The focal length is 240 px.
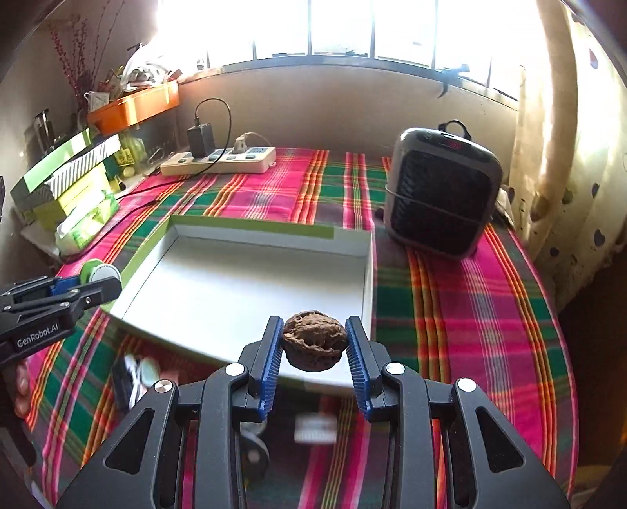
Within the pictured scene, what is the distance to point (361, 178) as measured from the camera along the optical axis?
0.388 m

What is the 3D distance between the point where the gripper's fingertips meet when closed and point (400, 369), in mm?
63

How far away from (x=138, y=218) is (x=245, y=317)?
0.932 feet

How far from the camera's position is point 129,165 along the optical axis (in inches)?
18.33

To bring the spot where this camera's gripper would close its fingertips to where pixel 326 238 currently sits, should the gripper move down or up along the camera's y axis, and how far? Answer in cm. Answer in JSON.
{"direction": "up", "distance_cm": 6.0}

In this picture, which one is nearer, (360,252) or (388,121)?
(360,252)

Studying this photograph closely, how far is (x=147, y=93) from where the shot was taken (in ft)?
1.162

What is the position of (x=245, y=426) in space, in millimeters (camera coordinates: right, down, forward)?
(-43, 106, 125)

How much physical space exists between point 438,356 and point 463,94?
0.536 meters

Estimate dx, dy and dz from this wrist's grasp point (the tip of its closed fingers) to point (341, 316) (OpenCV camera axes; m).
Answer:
(0.025, 0.010, 0.073)

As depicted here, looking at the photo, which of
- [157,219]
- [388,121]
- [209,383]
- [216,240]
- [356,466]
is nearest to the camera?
[209,383]

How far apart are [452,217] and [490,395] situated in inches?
6.79

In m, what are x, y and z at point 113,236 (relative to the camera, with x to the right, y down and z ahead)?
(-0.319, -0.041, 0.290)

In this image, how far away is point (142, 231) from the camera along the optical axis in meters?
0.296

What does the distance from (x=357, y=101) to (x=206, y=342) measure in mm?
536

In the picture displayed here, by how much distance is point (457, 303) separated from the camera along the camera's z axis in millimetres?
209

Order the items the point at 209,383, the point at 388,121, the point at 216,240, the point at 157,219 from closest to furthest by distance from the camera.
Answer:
the point at 209,383, the point at 216,240, the point at 157,219, the point at 388,121

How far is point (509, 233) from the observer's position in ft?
0.968

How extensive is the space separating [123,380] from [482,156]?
1.184 feet

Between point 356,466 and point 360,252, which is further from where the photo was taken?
point 360,252

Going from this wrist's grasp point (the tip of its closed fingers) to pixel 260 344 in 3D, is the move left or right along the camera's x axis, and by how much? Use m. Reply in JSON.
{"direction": "left", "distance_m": 0.022}

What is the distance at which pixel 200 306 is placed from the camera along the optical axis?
0.684ft

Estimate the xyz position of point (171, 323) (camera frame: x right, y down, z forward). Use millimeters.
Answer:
(-132, 57, 194)

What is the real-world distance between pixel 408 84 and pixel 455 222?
0.392 meters

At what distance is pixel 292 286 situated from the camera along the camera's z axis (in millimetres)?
225

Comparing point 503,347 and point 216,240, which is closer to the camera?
point 503,347

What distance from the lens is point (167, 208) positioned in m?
0.336
